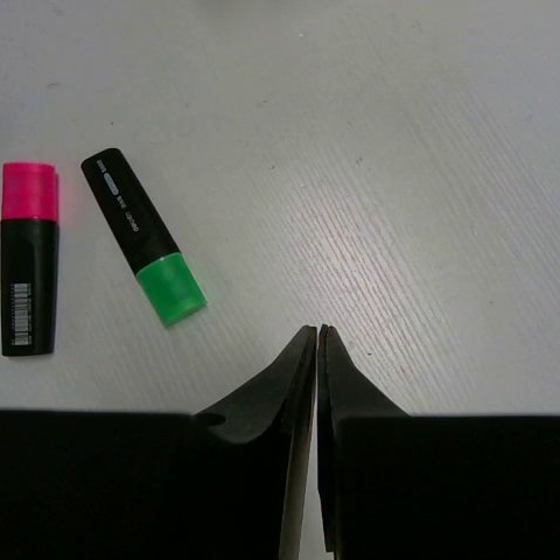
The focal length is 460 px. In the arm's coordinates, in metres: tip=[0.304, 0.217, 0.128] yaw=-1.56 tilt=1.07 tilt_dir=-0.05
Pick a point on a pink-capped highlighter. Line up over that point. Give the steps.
Pink-capped highlighter: at (29, 232)
Where the gripper would land: (305, 352)
Offset right in the picture: about -0.148 m
Offset up in the picture: about 0.061 m
Picture right, in the arm's axes = (cos(yaw), sin(yaw)) = (cos(-1.56), sin(-1.56)) = (0.011, -1.000)
Picture up, in the arm's axes = (-sin(yaw), cos(yaw)) = (1.000, 0.011)
Move = offset right * picture right + offset up * picture up = -0.148 * (0.011, -1.000) + 0.061 * (1.000, 0.011) = (0.059, 0.149) m
New position = tip + move = (0.304, 0.217) + (0.059, 0.149) = (0.363, 0.366) m
Length of the move = sqrt(0.059^2 + 0.149^2) = 0.160 m
Already lined up (within 0.02 m)? 0.160 >= 0.02, so no
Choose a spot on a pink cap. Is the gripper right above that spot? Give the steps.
Pink cap: at (29, 183)
Where the gripper would land: (305, 352)
Offset right in the picture: about -0.151 m
Offset up in the picture: about 0.088 m
Picture right, in the arm's axes = (cos(yaw), sin(yaw)) = (cos(-1.56), sin(-1.56)) = (0.011, -1.000)
Picture up, in the arm's axes = (-sin(yaw), cos(yaw)) = (1.000, 0.011)
Move = offset right * picture right + offset up * picture up = -0.151 * (0.011, -1.000) + 0.088 * (1.000, 0.011) = (0.086, 0.152) m
New position = tip + move = (0.304, 0.217) + (0.086, 0.152) = (0.390, 0.369) m
Length of the move = sqrt(0.086^2 + 0.152^2) = 0.175 m
Lined up (within 0.02 m)? 0.175 >= 0.02, so no
